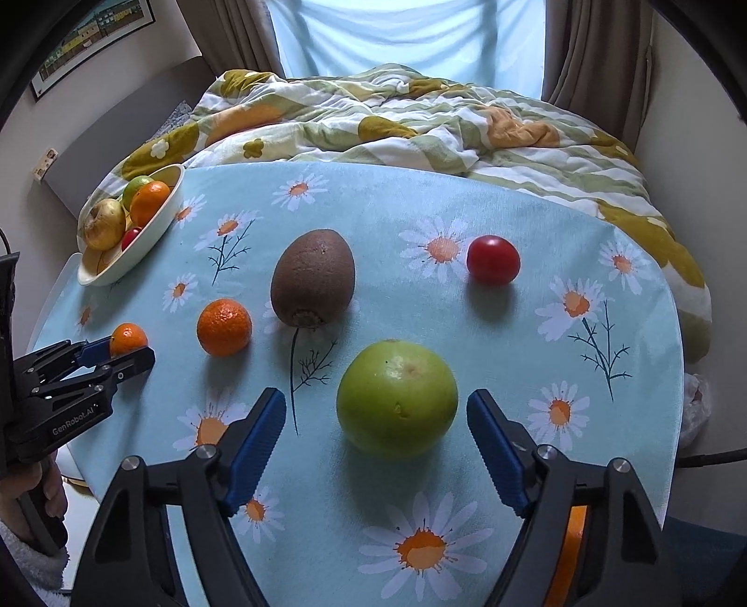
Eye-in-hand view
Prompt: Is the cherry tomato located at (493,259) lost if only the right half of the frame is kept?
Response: no

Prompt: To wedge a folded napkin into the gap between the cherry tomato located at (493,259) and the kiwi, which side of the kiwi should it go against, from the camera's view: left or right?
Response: right

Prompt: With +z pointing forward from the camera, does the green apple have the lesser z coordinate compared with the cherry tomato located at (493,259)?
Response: yes

